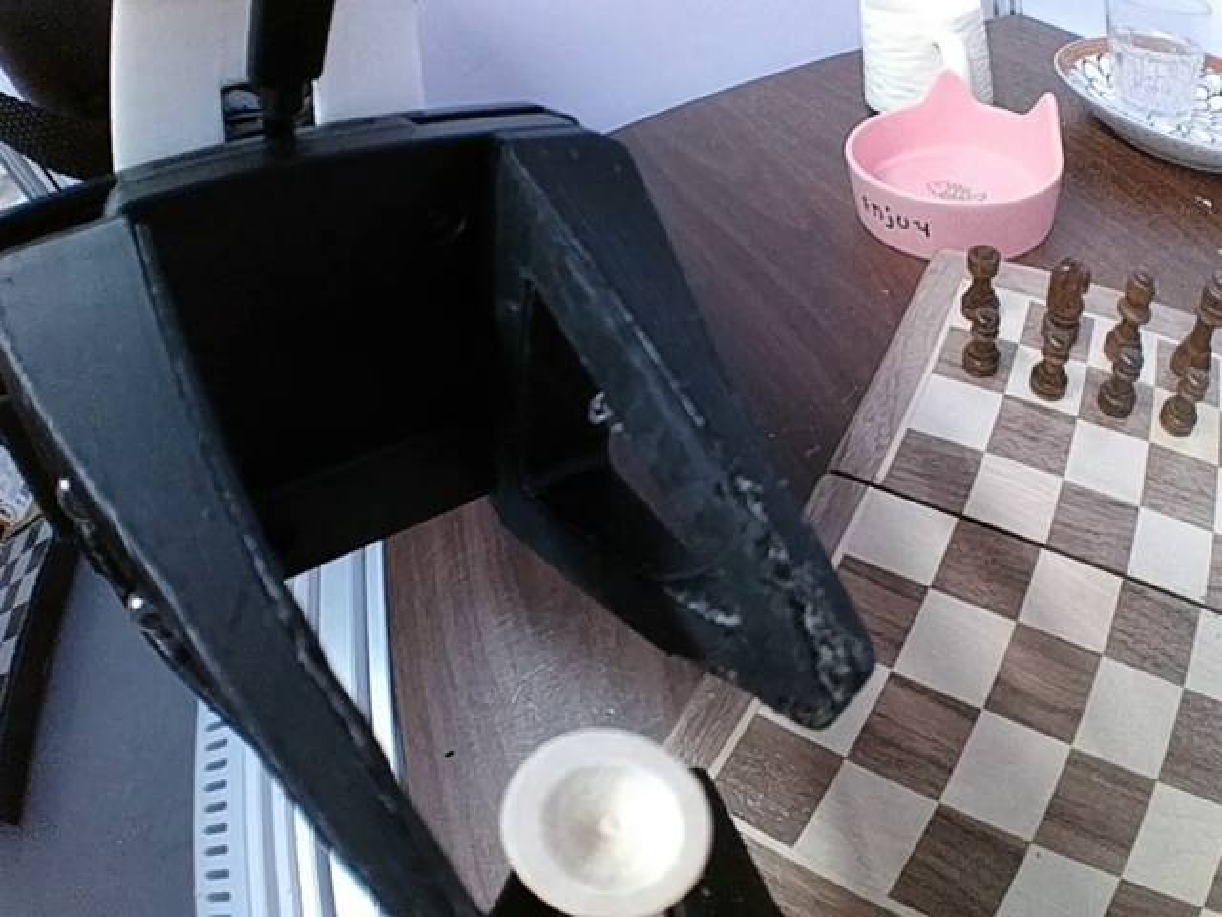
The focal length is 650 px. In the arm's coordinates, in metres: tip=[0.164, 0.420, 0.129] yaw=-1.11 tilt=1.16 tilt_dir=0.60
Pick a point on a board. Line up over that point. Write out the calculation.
Board: at (1024, 759)
Where the gripper would land: (630, 799)
Gap right in the image ≈ 0.088 m
Gap up in the image ≈ 0.010 m
Image right, in the arm's axes = (cos(yaw), sin(yaw)) = (cos(-1.11), sin(-1.11)) = (0.445, -0.896)
Image up, in the arm's axes = (-sin(yaw), cos(yaw)) = (0.896, 0.445)
Move = gap right × image right + gap up × image up = 0.088 × (0.445, -0.896) + 0.010 × (0.896, 0.445) = (0.048, -0.074) m
New position = tip + move = (0.164, 0.420) + (0.048, -0.074) = (0.212, 0.346) m
Distance to move = √(0.048² + (-0.074)²) = 0.088 m
Lined up to begin with (within 0.02 m)? 0.088 ≥ 0.02, so no
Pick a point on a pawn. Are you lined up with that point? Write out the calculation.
Pawn: at (982, 354)
Where the gripper would land: (630, 799)
Gap right in the image ≈ 0.119 m
Gap up in the image ≈ 0.153 m
Image right, in the arm's axes = (cos(yaw), sin(yaw)) = (cos(-1.11), sin(-1.11)) = (0.445, -0.896)
Image up, in the arm's axes = (-sin(yaw), cos(yaw)) = (0.896, 0.445)
Move = gap right × image right + gap up × image up = 0.119 × (0.445, -0.896) + 0.153 × (0.896, 0.445) = (0.190, -0.039) m
New position = tip + move = (0.164, 0.420) + (0.190, -0.039) = (0.354, 0.381) m
Distance to move = √(0.190² + (-0.039)²) = 0.194 m
Lined up (within 0.02 m)? 0.194 ≥ 0.02, so no
